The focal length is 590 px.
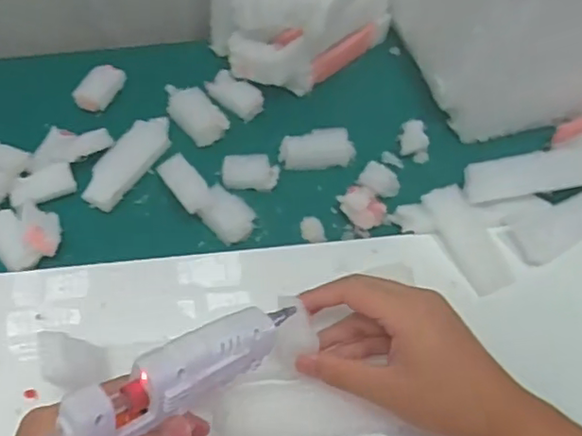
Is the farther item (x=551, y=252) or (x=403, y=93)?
(x=403, y=93)

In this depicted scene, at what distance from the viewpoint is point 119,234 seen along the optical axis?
0.478 metres

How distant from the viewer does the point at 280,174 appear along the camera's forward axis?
53.1cm

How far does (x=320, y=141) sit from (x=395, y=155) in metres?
0.068

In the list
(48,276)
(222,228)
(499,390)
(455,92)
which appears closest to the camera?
(499,390)

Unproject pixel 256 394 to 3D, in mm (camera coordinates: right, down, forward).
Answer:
(-23, 116, 384)

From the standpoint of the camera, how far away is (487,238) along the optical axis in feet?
1.574

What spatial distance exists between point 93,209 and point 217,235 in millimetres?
110

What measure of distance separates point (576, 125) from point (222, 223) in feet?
1.067

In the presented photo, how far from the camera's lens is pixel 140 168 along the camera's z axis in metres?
0.509

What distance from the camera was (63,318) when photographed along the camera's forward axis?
1.353 ft

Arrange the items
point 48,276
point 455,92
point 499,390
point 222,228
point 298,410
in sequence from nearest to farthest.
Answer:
point 499,390
point 298,410
point 48,276
point 222,228
point 455,92

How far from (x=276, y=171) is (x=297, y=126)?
63 mm

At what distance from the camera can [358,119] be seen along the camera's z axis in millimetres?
570

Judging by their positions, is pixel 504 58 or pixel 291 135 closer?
pixel 504 58

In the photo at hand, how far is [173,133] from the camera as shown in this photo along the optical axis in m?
0.536

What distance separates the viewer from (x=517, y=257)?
485 millimetres

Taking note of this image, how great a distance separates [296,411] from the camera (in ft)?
1.276

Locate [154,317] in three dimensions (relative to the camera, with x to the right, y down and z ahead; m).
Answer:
(-0.102, 0.074, 0.430)

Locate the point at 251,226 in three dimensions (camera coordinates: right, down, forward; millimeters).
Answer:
(-33, 7, 480)

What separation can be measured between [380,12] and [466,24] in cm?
13.0

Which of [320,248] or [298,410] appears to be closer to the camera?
[298,410]

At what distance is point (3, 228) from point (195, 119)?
0.638ft
